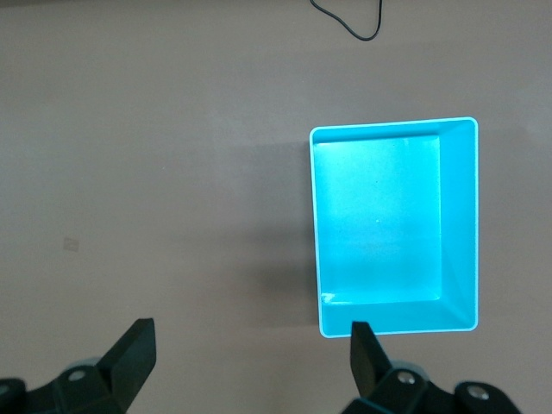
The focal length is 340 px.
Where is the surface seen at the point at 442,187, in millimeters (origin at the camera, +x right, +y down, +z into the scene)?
(285, -36, 577)

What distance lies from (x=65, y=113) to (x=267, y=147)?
36.9 centimetres

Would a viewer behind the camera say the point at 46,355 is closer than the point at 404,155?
No

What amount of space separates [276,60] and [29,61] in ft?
1.437

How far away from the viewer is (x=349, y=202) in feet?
1.939

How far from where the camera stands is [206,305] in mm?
621

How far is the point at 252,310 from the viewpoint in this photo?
2.030ft

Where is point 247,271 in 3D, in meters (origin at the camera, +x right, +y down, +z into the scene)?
(-0.055, 0.115, 0.611)

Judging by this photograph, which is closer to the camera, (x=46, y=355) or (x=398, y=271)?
(x=398, y=271)

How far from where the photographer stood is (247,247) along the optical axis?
1.991 feet

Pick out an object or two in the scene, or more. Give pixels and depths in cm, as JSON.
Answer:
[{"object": "box", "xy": [461, 223], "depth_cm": 52.5}]

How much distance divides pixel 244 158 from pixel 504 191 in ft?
1.506

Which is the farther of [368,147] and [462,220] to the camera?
[368,147]

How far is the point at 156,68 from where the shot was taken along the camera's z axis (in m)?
0.580

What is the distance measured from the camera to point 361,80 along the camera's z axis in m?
0.569

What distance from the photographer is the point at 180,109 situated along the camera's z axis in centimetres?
58.6

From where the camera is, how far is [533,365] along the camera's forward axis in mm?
609

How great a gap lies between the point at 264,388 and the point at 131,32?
2.271 ft
